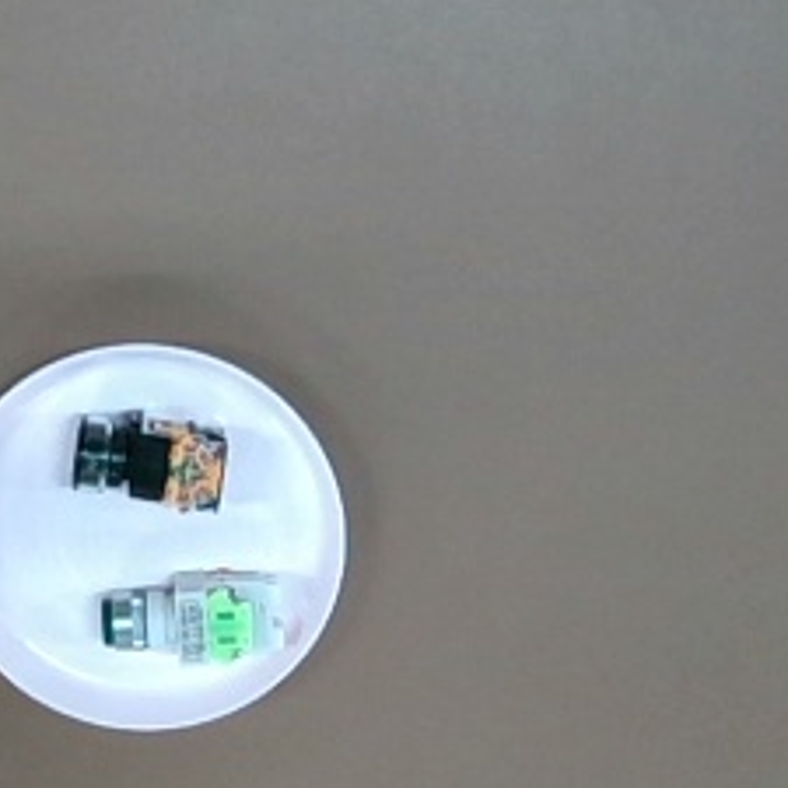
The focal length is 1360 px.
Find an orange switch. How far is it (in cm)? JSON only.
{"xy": [145, 464], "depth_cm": 60.7}
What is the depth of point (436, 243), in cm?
60.6
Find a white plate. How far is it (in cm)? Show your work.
Location: (22, 593)
Opposite edges: (2, 396), (284, 678)
Size in pixels = √((284 - 2)² + (678 - 396)²) = 399 px
True size ≈ 18.6 cm
Distance from the camera = focal length × true size / size in pixels = 1360 × 18.6 / 399 = 63.4 cm
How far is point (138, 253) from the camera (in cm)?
60.9
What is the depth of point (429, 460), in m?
0.628
